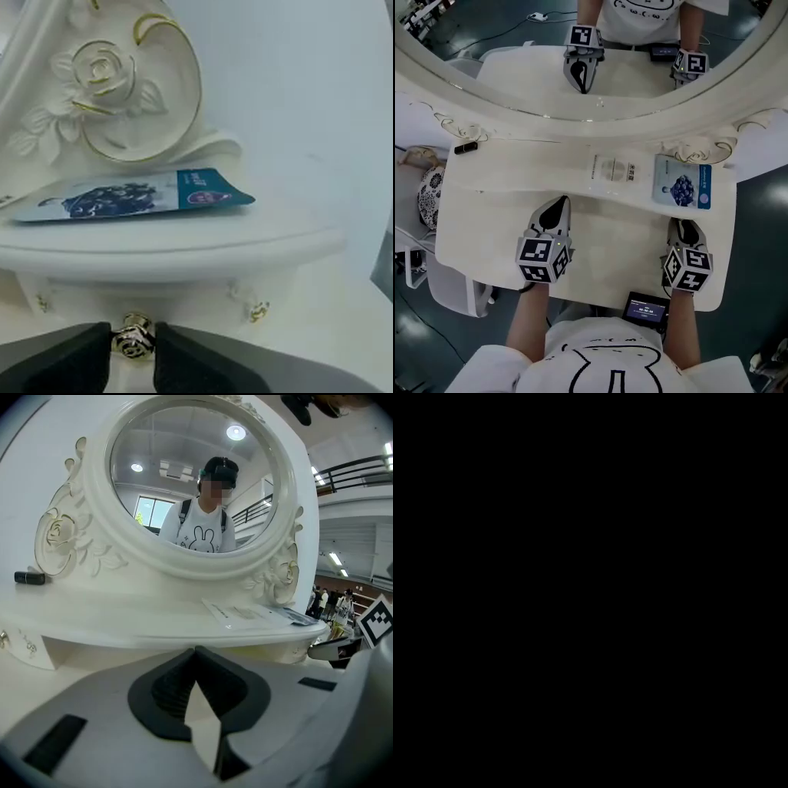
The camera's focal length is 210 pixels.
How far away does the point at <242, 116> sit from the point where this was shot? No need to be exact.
approx. 0.23 m

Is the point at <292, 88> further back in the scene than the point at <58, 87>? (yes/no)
yes

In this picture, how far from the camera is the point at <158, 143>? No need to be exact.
approx. 0.18 m

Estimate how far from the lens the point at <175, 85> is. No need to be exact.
approx. 0.17 m

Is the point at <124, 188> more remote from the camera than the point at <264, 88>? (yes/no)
no

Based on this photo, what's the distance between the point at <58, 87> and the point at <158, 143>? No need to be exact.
approx. 0.11 m

